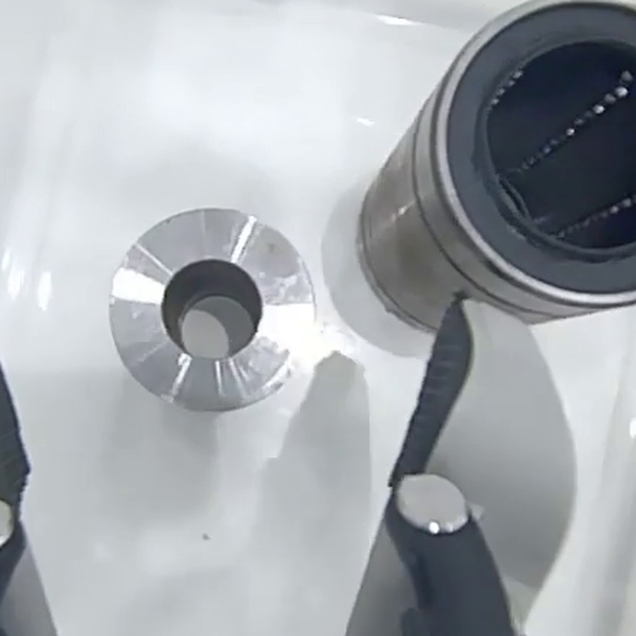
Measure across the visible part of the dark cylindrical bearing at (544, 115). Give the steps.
Real size: about 5.1 cm
Edge pixels: (537, 2), (558, 316)
Apparent size = sqrt((558 - 537)^2 + (316 - 2)^2) = 315 px
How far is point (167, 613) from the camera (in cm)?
17.3
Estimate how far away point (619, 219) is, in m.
0.12
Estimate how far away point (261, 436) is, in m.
0.17
